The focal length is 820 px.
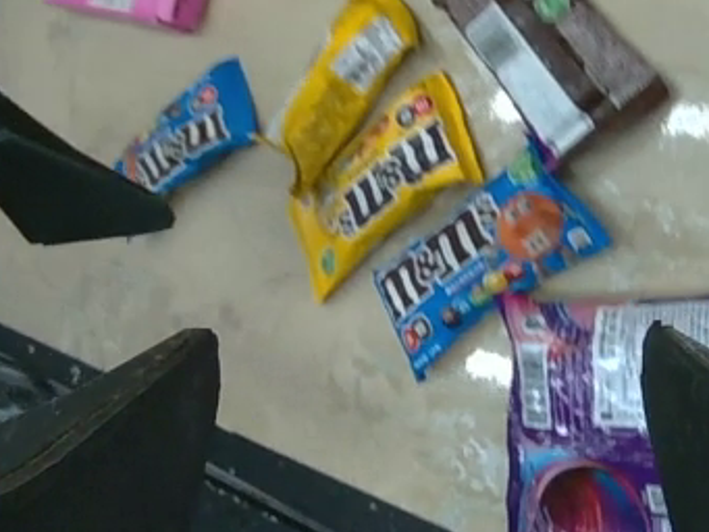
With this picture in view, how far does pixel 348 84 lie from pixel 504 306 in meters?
0.153

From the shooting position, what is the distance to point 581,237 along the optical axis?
1.152ft

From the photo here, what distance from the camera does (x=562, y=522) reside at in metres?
0.349

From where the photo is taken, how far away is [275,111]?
510 millimetres

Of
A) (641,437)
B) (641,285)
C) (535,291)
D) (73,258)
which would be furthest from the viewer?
(73,258)

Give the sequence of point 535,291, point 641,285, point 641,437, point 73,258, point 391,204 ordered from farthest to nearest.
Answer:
point 73,258
point 391,204
point 535,291
point 641,285
point 641,437

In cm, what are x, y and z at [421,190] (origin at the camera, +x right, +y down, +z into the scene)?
(3.4, -3.8, 40.8)

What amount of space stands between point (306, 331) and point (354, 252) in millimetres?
69

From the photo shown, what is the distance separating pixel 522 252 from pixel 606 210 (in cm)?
4.2

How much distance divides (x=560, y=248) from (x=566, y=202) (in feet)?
0.067

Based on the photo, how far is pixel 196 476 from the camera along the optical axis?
132mm

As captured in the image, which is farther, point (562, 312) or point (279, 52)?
point (279, 52)

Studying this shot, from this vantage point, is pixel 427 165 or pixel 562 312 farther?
pixel 427 165

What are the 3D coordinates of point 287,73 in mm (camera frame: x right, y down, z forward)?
(-40, -118, 503)

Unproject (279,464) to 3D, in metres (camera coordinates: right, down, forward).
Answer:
(-0.044, 0.118, 0.500)

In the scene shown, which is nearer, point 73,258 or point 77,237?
point 77,237

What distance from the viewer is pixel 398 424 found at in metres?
0.438

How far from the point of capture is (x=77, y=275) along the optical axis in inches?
26.15

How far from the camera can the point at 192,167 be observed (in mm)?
536

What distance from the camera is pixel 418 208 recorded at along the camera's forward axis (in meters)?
0.428

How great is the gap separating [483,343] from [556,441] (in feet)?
0.242

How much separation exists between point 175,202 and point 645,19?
1.144ft

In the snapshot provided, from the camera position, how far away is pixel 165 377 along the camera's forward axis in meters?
0.116
